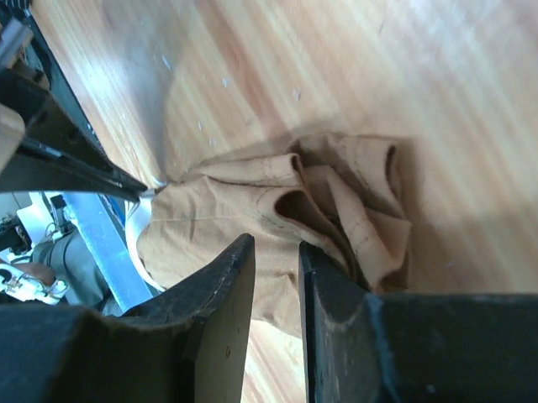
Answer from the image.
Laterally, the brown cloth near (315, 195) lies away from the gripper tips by 15 mm to the right.
